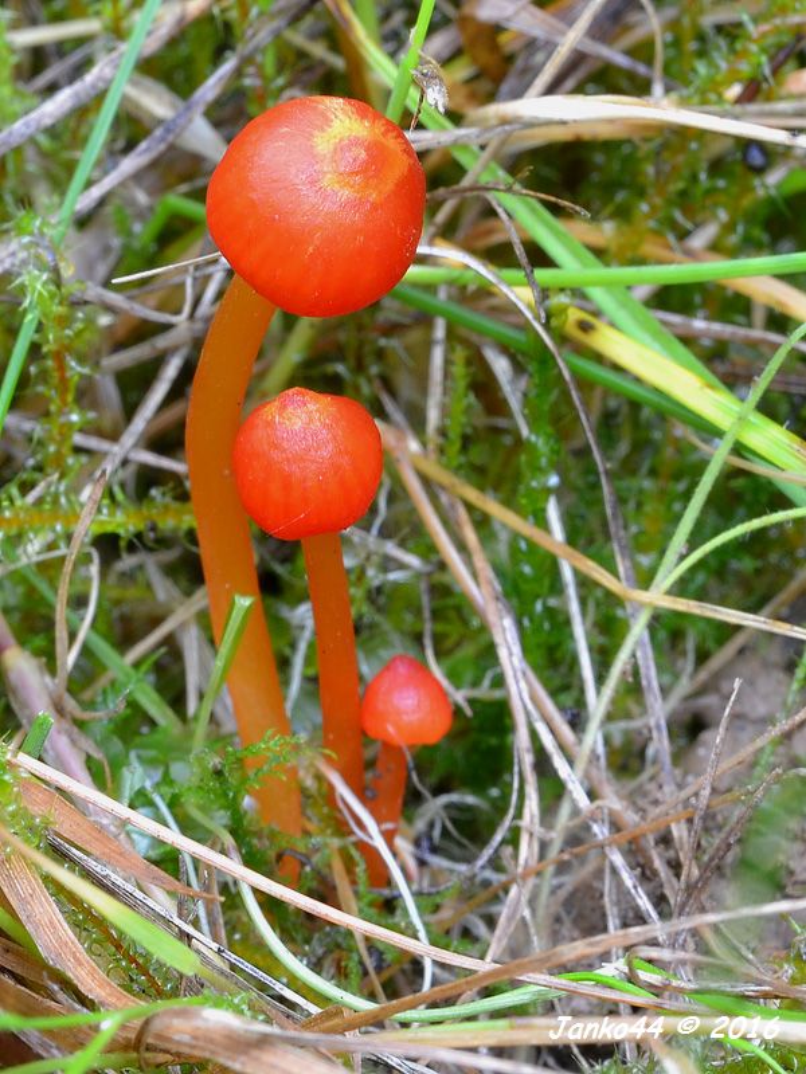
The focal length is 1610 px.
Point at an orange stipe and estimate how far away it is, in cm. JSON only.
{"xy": [234, 530], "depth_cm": 12.2}
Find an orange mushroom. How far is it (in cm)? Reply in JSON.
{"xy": [315, 263], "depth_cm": 10.0}
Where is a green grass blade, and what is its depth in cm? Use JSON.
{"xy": [114, 663], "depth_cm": 14.0}
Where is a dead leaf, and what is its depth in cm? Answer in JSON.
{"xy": [97, 839], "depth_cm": 11.1}
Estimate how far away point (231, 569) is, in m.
0.124
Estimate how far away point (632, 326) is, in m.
0.134
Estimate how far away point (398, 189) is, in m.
0.102
